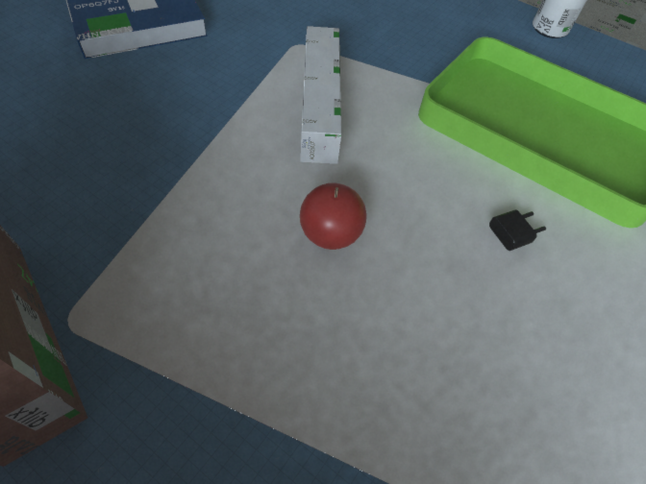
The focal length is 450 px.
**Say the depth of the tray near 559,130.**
around 53 centimeters

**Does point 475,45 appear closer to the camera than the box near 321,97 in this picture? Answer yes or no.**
no

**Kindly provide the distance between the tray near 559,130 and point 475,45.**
around 15 centimeters

